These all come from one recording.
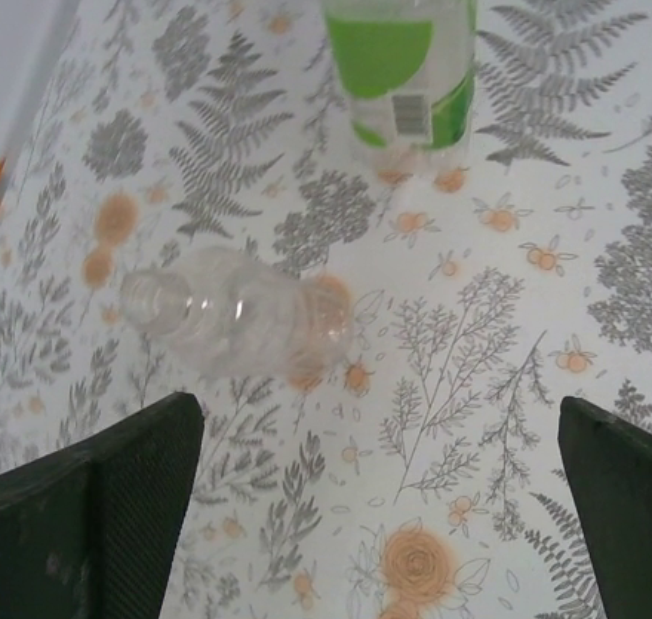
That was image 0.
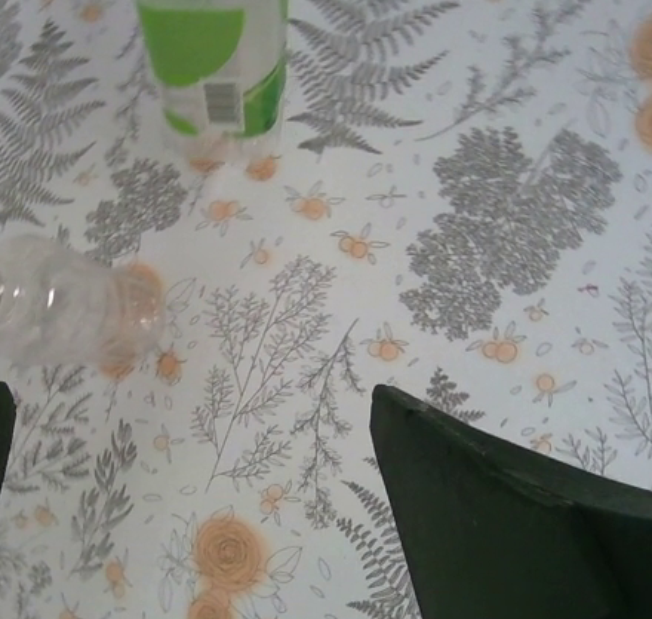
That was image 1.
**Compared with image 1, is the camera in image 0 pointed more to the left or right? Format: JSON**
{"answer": "left"}

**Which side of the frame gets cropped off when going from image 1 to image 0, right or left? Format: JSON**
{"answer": "right"}

